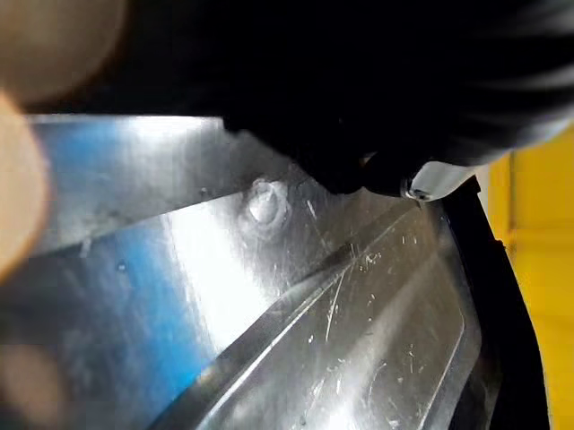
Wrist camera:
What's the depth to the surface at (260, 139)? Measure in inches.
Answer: 3
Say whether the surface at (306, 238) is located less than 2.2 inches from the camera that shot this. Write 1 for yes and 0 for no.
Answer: 0
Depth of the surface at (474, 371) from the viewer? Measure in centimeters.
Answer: 15
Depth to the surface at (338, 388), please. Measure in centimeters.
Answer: 9
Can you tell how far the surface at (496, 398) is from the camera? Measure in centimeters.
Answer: 16
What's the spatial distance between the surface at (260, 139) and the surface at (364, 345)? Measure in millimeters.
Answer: 80
